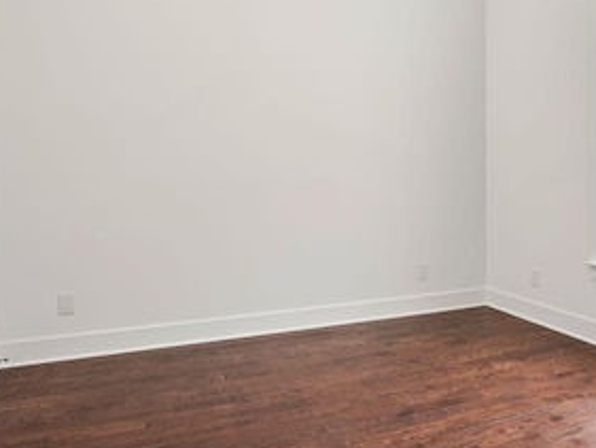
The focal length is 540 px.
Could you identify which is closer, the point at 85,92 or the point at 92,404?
the point at 92,404

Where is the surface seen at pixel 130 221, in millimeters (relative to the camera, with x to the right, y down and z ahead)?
(-1011, -47, 3788)

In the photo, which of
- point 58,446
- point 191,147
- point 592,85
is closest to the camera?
point 58,446

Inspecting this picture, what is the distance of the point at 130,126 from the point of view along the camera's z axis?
3.73 metres

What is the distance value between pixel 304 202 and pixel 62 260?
5.06 feet

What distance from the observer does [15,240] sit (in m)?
3.65

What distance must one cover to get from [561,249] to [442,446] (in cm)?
200

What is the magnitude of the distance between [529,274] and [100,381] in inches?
115

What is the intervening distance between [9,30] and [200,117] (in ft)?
3.79

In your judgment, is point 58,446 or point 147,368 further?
point 147,368

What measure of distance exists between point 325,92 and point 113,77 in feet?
4.61

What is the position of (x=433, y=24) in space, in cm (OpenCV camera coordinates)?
(115, -168, 421)

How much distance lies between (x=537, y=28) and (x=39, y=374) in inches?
156

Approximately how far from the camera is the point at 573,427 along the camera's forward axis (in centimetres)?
230

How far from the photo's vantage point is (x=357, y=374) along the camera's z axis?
10.4ft

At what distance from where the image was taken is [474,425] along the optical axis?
2430 mm

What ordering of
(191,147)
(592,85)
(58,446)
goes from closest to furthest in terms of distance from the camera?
(58,446)
(592,85)
(191,147)

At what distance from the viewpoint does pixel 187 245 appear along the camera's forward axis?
3.89 meters

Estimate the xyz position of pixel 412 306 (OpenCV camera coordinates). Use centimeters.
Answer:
(97, 65, 434)

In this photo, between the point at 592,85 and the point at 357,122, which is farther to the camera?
the point at 357,122

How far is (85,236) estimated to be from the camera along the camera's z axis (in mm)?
3737

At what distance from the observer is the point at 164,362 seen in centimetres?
360

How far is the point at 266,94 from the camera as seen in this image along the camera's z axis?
12.9ft
